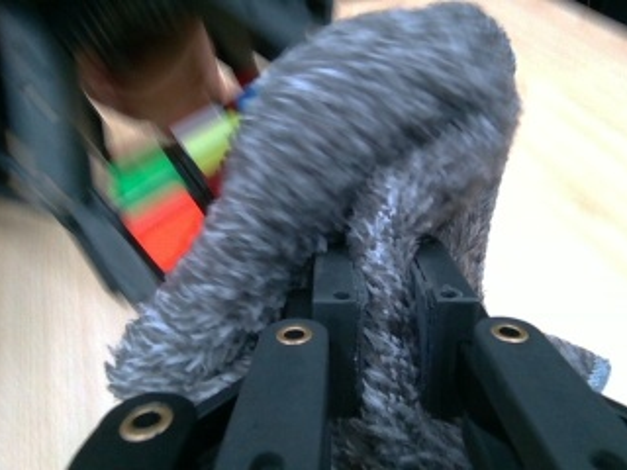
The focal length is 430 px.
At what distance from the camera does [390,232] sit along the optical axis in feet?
0.280

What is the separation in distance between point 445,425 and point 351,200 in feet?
0.156

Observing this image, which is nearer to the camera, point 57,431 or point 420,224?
point 420,224

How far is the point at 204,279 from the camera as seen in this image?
0.088m

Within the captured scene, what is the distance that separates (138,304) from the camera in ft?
0.325

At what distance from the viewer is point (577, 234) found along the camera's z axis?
0.248 m

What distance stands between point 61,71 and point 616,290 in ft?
0.864

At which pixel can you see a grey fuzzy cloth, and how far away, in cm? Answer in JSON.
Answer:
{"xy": [367, 185], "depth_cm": 8.7}

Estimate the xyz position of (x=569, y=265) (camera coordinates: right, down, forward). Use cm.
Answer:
(14.6, 1.7, 23.3)

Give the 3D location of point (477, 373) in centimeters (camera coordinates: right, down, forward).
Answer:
(2.6, 2.2, 6.6)

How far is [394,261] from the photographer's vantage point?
0.084m

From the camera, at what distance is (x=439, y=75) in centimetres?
8.2

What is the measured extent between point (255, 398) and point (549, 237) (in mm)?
242

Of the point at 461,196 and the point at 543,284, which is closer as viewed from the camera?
the point at 461,196

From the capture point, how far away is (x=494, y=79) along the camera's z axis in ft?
0.277

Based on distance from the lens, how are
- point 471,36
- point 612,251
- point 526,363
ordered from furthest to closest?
point 612,251
point 471,36
point 526,363

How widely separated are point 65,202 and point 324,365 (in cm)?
7.7

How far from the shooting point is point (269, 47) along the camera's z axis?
0.124 meters
